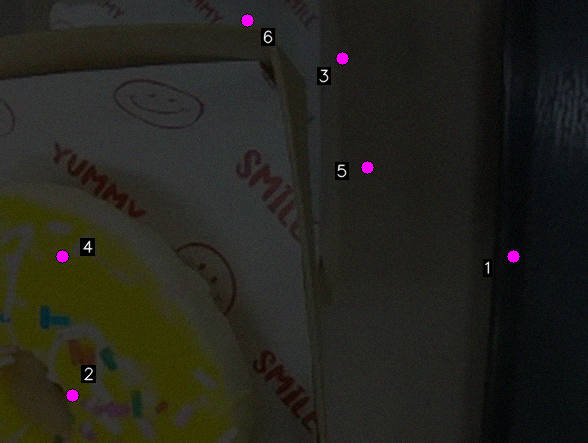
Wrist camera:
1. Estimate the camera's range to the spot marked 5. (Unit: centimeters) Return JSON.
{"estimate_cm": 34.3}
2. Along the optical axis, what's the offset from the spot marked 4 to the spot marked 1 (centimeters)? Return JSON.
{"estimate_cm": 18.6}
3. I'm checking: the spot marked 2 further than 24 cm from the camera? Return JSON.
{"estimate": false}
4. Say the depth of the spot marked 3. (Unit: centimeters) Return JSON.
{"estimate_cm": 33.2}
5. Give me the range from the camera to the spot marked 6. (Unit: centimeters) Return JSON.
{"estimate_cm": 32.6}
